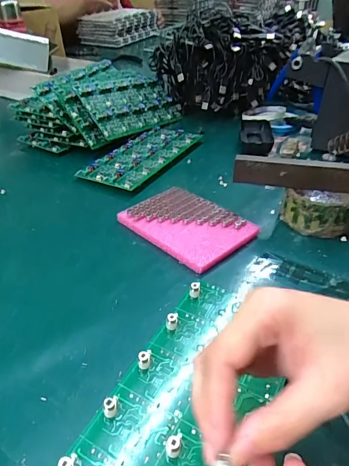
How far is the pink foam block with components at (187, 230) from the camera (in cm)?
44.6
